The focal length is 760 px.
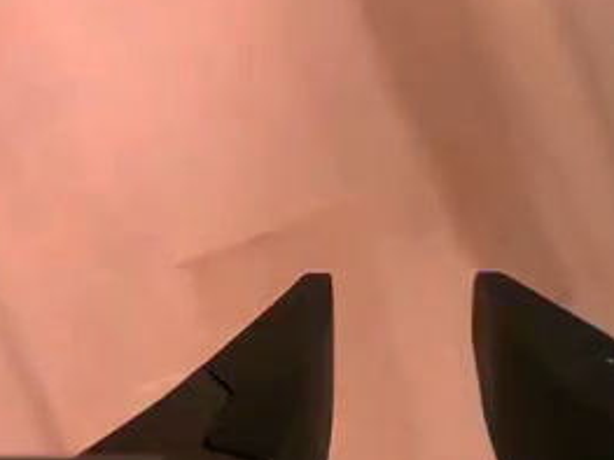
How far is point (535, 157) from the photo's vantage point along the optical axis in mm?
192

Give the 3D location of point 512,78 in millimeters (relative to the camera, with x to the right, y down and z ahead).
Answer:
(53, -39, 188)

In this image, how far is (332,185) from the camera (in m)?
0.192

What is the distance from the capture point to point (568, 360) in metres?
0.077

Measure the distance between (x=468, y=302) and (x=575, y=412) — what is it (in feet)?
0.414

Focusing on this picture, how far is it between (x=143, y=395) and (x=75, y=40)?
0.091 m

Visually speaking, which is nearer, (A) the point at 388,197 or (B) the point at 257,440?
(B) the point at 257,440

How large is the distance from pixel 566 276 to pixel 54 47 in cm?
14.2

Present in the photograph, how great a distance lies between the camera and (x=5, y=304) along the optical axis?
0.643 ft

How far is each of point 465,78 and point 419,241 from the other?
4.3 centimetres

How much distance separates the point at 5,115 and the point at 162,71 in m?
0.040

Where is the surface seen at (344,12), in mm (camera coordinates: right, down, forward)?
(10, -54, 185)

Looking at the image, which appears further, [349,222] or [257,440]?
[349,222]

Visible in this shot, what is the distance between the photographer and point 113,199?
7.55 inches

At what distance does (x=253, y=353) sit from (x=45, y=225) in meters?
0.130

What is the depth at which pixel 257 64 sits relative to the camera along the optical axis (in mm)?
186

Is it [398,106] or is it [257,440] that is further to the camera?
[398,106]

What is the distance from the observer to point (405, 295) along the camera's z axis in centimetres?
19.7

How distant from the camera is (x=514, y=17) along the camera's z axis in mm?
185

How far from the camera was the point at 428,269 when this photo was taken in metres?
0.196

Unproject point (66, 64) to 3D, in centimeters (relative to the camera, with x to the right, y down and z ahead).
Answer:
(-5.9, -4.1, 18.6)
